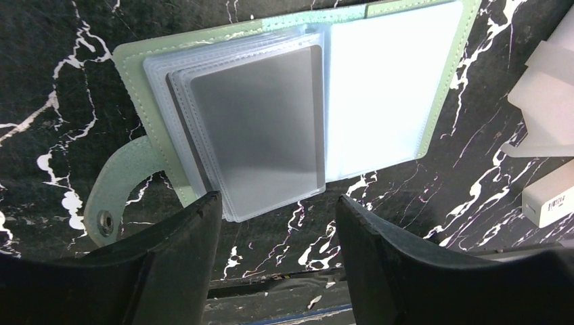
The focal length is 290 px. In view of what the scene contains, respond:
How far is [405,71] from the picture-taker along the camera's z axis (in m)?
0.15

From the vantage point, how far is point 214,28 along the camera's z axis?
11.3cm

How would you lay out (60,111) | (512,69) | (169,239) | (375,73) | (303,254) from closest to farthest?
(169,239)
(60,111)
(375,73)
(512,69)
(303,254)

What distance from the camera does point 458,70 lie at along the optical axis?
165 millimetres

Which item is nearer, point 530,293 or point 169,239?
point 530,293

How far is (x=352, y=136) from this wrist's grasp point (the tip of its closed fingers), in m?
0.06

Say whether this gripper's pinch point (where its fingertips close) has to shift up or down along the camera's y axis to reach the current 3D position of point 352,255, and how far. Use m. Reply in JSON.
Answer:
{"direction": "down", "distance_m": 0.018}

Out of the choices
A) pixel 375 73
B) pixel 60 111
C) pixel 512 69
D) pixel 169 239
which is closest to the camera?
pixel 169 239

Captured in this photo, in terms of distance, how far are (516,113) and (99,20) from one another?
0.843ft

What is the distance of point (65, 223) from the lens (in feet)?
0.50

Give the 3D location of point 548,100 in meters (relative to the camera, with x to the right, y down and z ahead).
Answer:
(0.154, -0.037, 0.167)

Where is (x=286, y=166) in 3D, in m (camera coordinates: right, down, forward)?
(0.003, 0.001, 0.154)

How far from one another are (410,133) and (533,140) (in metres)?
0.08

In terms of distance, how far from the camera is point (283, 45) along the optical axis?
115 mm

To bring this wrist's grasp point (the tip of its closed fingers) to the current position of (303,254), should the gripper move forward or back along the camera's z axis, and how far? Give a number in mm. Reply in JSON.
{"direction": "forward", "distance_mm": 98}

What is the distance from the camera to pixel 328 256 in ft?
0.86

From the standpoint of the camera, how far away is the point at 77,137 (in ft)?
0.41

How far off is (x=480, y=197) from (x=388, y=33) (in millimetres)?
224

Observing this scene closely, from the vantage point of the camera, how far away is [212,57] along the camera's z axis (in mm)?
109

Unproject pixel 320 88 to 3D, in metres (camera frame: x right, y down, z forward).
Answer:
(0.017, -0.035, 0.132)

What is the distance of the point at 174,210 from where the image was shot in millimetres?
170

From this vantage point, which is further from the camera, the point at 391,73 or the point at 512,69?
the point at 512,69

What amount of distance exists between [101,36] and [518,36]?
0.21 metres

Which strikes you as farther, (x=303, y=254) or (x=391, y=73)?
(x=303, y=254)

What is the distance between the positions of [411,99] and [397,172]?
69 mm

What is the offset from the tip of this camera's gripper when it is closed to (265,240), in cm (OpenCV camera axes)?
(-1.0, 3.8, 6.8)

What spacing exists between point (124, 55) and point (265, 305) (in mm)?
267
